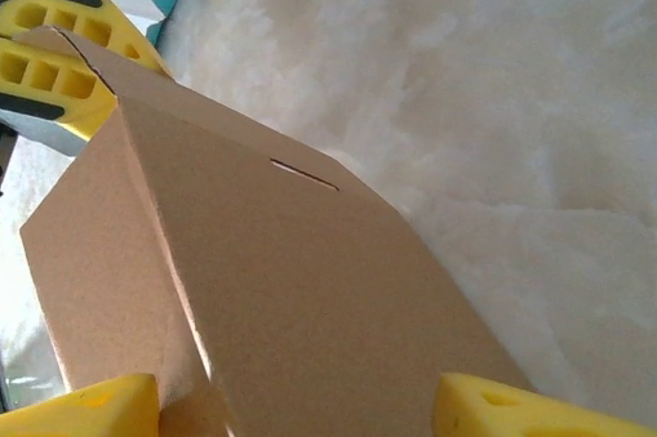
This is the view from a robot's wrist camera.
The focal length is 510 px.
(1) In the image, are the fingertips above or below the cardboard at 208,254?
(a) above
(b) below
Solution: (b)
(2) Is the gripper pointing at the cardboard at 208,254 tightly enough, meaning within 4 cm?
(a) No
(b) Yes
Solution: (b)
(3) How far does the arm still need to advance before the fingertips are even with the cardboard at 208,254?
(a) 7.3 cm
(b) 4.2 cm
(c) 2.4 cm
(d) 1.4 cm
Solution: (c)
